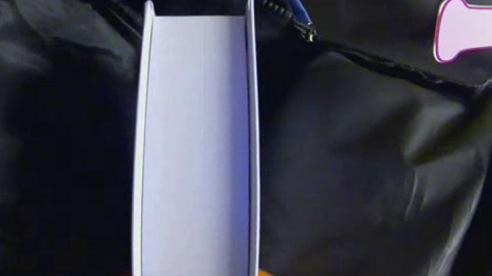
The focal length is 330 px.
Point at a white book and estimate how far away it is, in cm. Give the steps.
Location: (194, 213)
Endpoints: (132, 214), (258, 214)
Apparent span = 258 - 132 = 126 px
Physical span ≈ 3.9 cm
Distance = focal length · physical span / apparent span = 330 · 3.9 / 126 = 10.2 cm
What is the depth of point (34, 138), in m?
0.14
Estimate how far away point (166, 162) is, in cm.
10.3
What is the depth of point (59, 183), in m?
0.15
